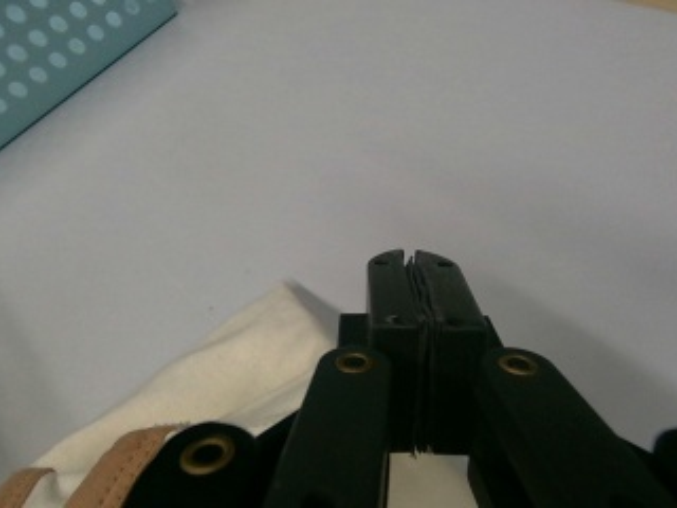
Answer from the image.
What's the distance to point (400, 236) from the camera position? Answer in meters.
0.188m.
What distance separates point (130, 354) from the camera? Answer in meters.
0.197m.
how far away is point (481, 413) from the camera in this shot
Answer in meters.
0.067m.
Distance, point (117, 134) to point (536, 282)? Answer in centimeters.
25.2cm.
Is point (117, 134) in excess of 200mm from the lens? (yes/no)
Yes.
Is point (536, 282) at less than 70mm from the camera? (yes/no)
No.
